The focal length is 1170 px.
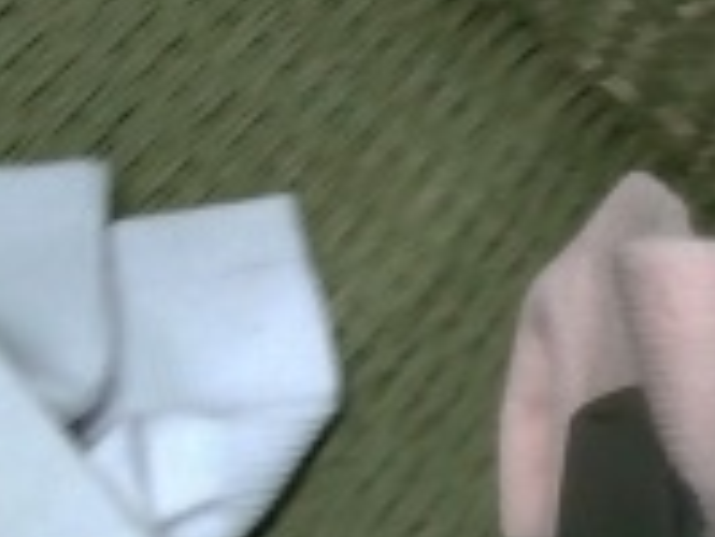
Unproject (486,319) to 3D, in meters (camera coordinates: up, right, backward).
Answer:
(-0.015, 0.038, -0.344)

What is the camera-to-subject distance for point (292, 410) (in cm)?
31.9

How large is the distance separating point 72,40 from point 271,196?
6.9 cm

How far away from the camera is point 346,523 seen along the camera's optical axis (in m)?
0.323

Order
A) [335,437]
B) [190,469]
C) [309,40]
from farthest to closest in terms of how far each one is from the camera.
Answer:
[309,40] → [335,437] → [190,469]

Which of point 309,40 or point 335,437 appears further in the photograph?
point 309,40

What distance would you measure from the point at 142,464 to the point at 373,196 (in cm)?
10.5

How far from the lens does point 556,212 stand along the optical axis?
358 millimetres

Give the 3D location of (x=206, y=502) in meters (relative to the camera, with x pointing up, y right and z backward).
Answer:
(-0.059, -0.036, -0.302)

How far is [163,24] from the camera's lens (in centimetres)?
36.3

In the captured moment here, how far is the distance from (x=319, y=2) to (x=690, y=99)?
0.114 meters

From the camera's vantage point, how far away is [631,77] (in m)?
0.349

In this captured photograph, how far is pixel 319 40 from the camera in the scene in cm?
36.7

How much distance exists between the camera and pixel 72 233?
0.327 metres

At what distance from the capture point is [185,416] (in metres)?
0.311

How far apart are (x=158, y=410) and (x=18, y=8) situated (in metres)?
0.124

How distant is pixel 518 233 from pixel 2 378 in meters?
0.147

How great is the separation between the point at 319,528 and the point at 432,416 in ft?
0.146

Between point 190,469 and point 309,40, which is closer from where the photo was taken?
point 190,469

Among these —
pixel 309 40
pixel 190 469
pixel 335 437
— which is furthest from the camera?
pixel 309 40

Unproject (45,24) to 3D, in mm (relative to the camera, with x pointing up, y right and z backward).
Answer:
(66, -83, -360)

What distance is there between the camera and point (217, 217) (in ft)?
1.107
